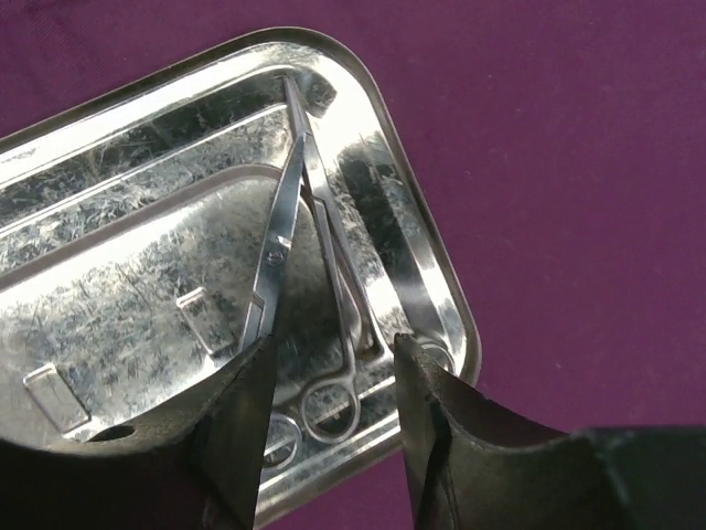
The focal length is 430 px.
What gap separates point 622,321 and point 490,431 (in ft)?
0.541

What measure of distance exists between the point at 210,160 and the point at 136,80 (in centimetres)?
3.3

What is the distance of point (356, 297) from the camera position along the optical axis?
0.168m

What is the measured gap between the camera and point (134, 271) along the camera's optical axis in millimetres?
149

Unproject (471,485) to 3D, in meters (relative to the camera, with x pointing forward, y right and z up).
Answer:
(0.055, 0.014, -0.028)

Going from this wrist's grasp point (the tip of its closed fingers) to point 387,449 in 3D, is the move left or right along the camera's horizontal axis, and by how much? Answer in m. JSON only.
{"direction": "right", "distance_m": 0.020}

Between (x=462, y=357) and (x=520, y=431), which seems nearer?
(x=520, y=431)

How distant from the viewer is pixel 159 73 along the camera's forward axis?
0.140 m

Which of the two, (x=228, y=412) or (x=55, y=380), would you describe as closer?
(x=228, y=412)

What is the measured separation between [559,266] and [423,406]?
12.6 cm

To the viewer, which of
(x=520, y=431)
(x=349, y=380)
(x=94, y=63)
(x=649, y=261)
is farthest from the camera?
(x=649, y=261)

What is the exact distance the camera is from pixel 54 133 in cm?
13.6

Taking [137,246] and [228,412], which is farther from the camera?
[137,246]

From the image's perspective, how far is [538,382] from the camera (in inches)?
7.68

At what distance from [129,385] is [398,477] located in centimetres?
11.7

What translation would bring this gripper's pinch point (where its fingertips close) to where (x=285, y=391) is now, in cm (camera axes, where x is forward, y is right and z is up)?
(2.1, -2.1, -2.4)

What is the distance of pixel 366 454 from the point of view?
180mm

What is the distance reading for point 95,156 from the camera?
14.0 centimetres

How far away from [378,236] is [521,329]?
7.8 cm

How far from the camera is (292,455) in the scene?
0.174m

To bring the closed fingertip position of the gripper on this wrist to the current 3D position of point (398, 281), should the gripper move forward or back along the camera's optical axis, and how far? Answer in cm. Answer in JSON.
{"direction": "forward", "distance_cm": 2.1}

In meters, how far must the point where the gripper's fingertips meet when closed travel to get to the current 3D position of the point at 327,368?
0.028

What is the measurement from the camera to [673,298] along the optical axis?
203 mm

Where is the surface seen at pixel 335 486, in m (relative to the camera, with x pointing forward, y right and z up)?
(0.181, -0.010, -0.092)

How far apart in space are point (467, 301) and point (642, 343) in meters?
0.096

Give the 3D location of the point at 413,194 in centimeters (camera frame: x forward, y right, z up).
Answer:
(16.3, 2.0, 2.8)

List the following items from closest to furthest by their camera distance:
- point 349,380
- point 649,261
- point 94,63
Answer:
point 94,63 < point 349,380 < point 649,261
